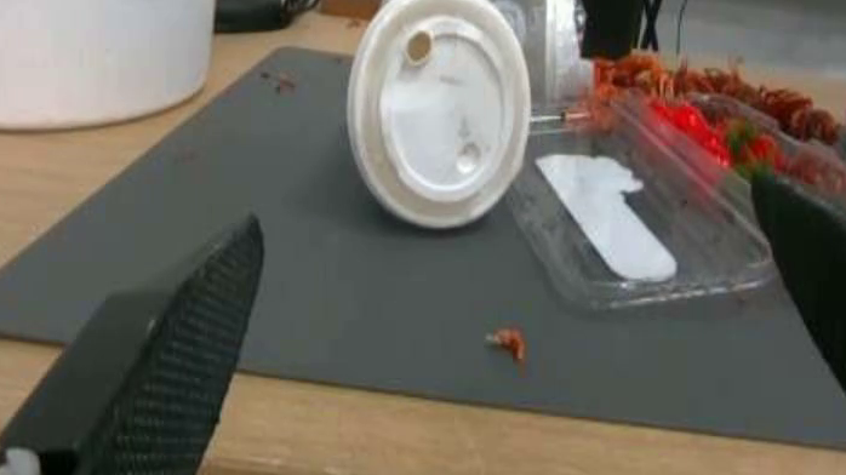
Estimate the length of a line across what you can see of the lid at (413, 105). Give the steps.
Real size ≈ 8.8 cm
Opposite edges: (348, 105), (530, 105)
Size in the image = 530 - 348 = 182 px
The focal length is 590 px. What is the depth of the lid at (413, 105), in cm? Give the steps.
Distance from the camera = focal length × real size / size in the image = 590 × 8.8 / 182 = 28.5 cm
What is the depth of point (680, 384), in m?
0.217
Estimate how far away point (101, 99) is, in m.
0.351
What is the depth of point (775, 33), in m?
2.652
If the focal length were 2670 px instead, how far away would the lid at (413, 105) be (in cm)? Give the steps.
Distance from the camera = focal length × real size / size in the image = 2670 × 8.8 / 182 = 129.1 cm
